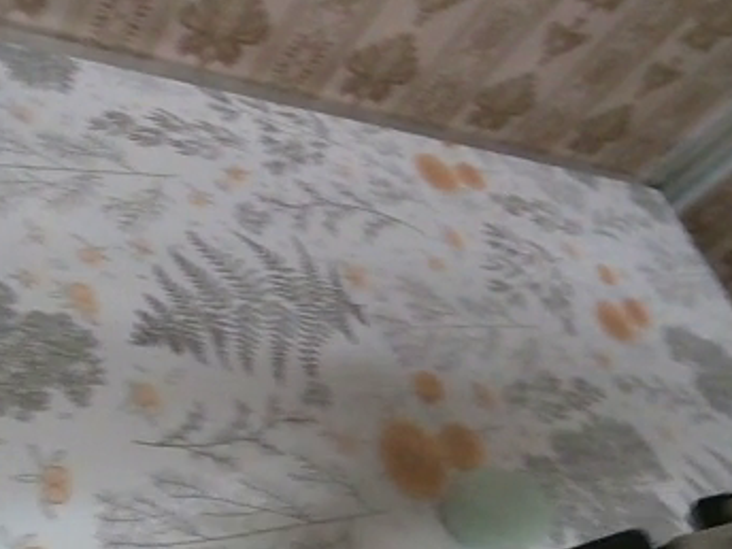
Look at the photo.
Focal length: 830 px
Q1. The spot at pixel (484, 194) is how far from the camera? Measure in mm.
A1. 673mm.

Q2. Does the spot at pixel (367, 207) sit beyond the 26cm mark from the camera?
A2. Yes.

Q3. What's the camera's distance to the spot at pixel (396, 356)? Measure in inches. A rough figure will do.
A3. 19in.

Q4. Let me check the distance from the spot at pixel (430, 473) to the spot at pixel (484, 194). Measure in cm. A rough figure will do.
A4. 28cm.

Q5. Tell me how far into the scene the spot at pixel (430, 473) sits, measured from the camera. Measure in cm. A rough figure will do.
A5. 45cm.

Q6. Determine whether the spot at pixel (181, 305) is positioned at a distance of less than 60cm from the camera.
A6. Yes.

